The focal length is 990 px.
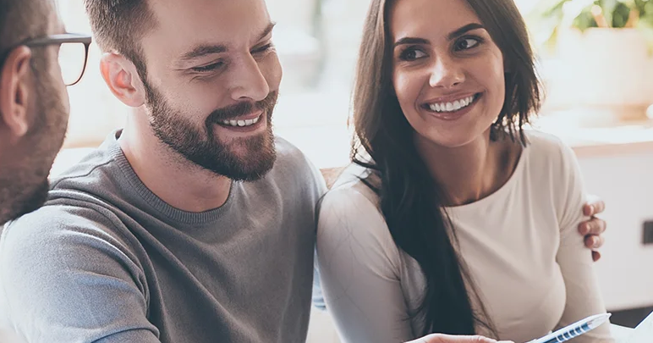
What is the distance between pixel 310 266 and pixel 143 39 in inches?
18.4

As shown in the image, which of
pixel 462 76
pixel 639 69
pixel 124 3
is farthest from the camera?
pixel 639 69

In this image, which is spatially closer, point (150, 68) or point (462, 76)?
point (150, 68)

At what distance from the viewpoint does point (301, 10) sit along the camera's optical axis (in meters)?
3.10

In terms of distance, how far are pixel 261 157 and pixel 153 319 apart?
0.29m

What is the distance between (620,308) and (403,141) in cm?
186

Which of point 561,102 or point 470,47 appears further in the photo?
point 561,102

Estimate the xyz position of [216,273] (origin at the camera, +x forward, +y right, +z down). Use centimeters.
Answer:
(142, -16, 15)

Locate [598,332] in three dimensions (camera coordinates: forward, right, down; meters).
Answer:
(1.72, 0.48, 0.28)

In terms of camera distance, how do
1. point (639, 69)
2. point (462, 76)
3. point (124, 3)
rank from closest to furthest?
point (124, 3)
point (462, 76)
point (639, 69)

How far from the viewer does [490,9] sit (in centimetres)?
169

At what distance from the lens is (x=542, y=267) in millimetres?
1733

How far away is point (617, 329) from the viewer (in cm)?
188

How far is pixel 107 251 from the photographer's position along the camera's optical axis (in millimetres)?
1257

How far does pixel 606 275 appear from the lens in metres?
3.24

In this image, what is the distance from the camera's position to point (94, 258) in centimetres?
124

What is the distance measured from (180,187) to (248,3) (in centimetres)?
28

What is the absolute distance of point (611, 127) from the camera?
3067 millimetres

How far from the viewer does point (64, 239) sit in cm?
125

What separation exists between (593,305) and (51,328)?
1.00 metres

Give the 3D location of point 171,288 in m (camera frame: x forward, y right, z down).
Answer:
(1.37, -0.21, 0.16)
